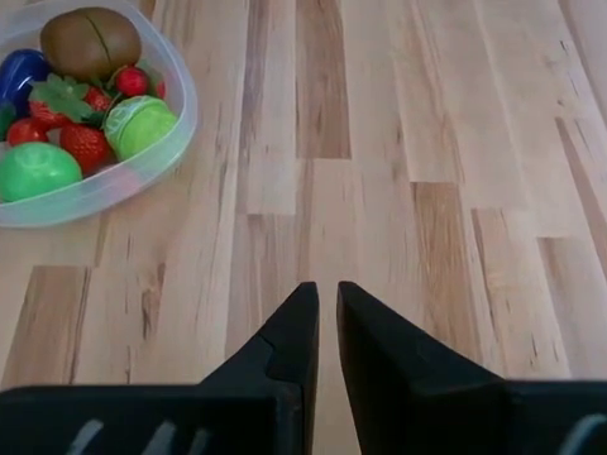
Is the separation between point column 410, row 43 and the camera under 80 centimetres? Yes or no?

yes

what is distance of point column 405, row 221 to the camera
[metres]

0.302 metres

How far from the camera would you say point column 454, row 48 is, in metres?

0.383 metres

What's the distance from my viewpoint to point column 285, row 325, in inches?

3.1 inches

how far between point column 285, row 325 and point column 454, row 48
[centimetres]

38.5 centimetres

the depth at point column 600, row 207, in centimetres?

31.9 centimetres

